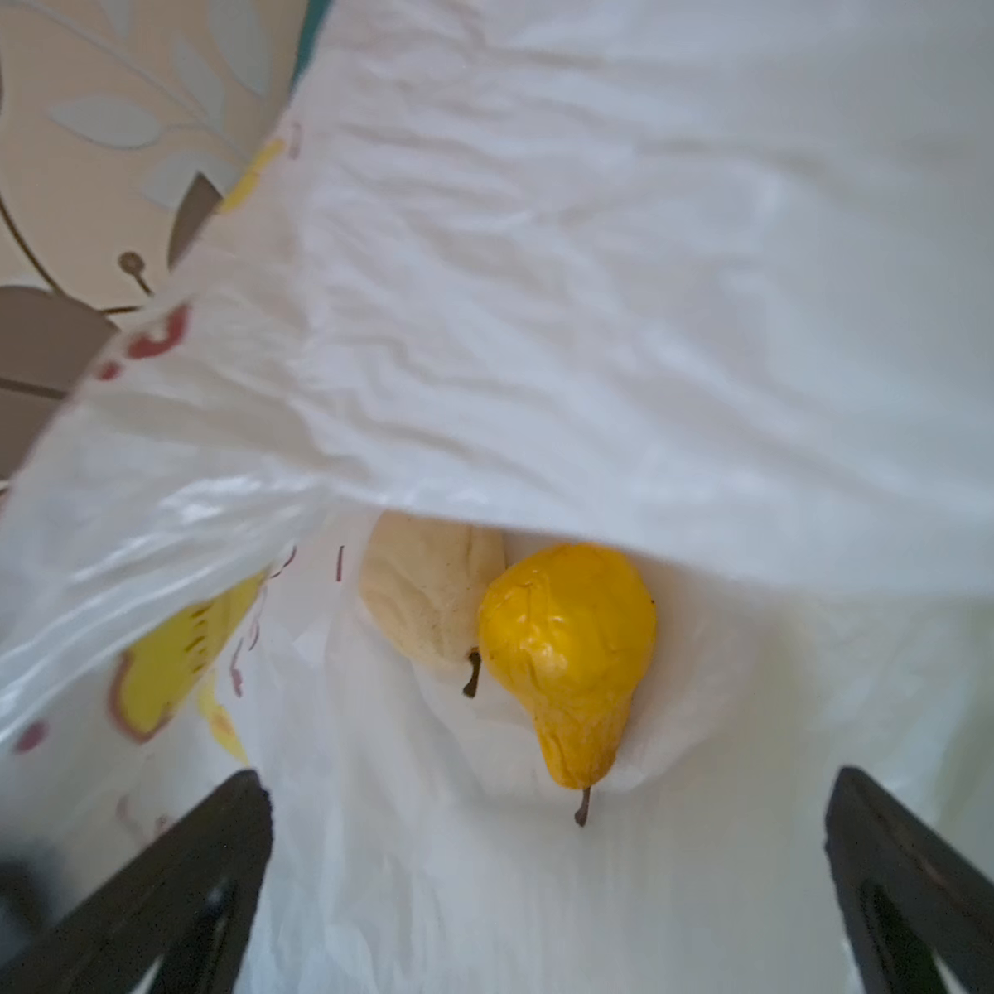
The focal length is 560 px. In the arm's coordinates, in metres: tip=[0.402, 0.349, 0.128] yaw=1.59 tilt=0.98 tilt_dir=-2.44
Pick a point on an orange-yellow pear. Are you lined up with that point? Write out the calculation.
Orange-yellow pear: pixel (563, 655)
Going straight down, the gripper lands at: (786, 729)
Error right in the image ~ -0.053 m
Error up in the image ~ 0.020 m
Image right, in the arm's axes = (cos(yaw), sin(yaw)) = (cos(1.59), sin(1.59)) = (-0.019, 1.000)
Image up, in the arm's axes = (-sin(yaw), cos(yaw)) = (-1.000, -0.019)
Move = error right * image right + error up * image up = -0.053 * (-0.019, 1.000) + 0.020 * (-1.000, -0.019) = (-0.019, -0.053) m
New position = tip + move = (0.402, 0.349) + (-0.019, -0.053) = (0.383, 0.296) m
Length of the move = sqrt((-0.019)**2 + (-0.053)**2) = 0.056 m
Lined up (within 0.02 m)? 0.056 >= 0.02, so no
